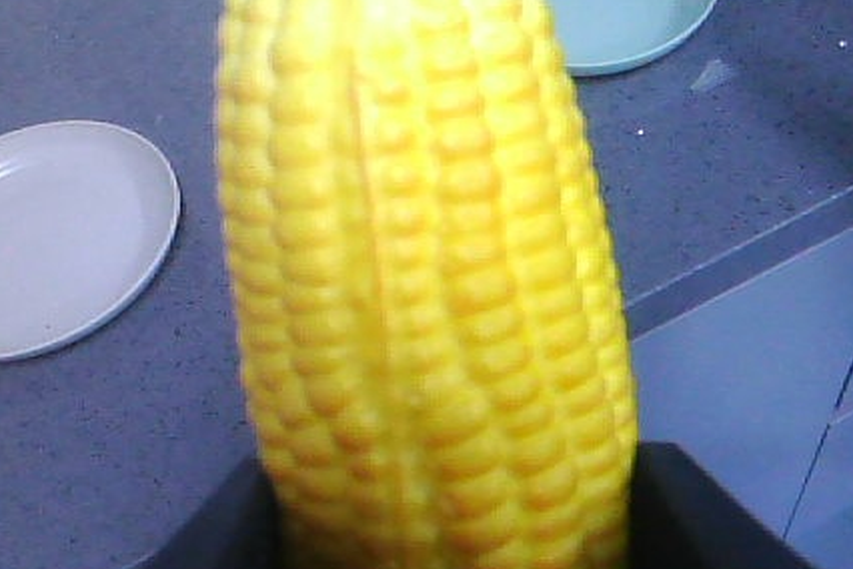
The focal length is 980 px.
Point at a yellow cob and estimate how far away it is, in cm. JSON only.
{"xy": [425, 291], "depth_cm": 9.4}
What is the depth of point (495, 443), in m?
0.097
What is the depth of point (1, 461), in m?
0.569
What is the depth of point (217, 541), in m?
0.096
